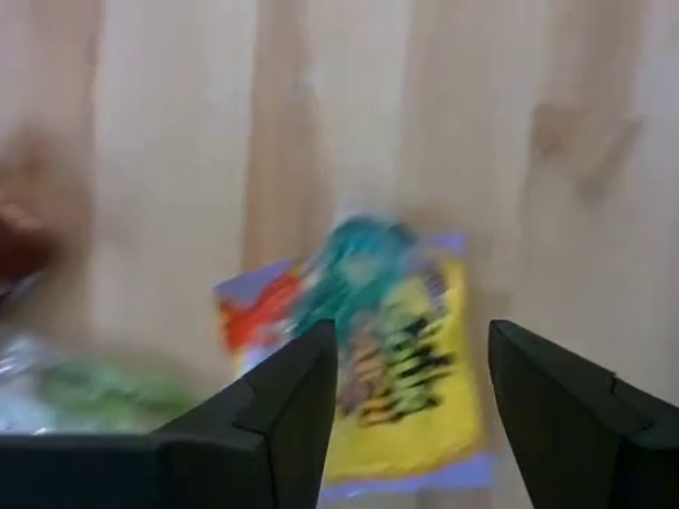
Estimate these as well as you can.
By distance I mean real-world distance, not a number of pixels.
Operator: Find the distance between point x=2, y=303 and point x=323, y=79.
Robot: Somewhere around 11.3 cm.
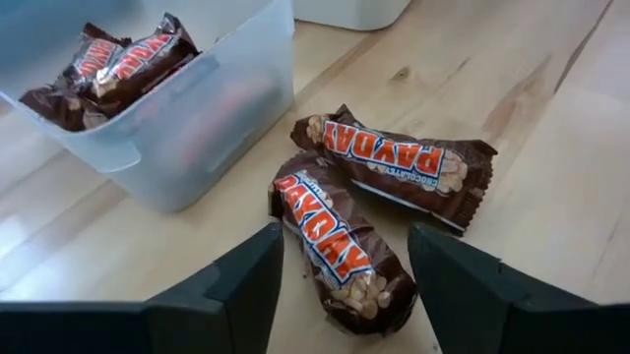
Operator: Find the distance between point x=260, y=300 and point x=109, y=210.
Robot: Somewhere around 13.5 cm.
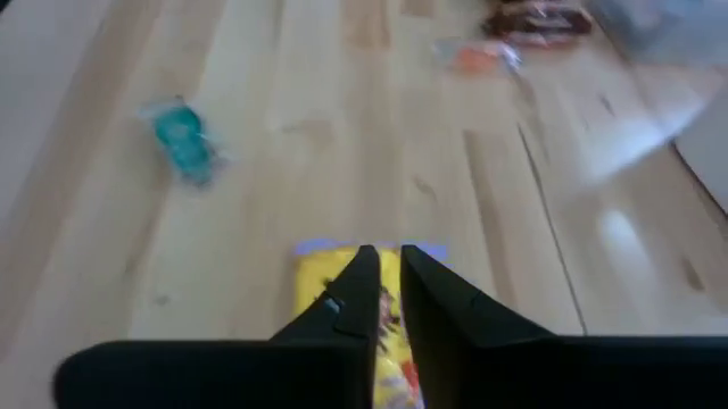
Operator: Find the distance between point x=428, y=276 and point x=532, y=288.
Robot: Somewhere around 14.5 cm.
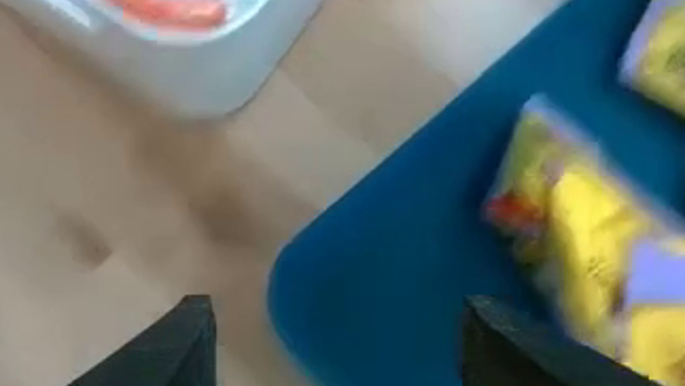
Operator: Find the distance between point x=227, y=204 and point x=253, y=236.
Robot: Somewhere around 1.5 cm.
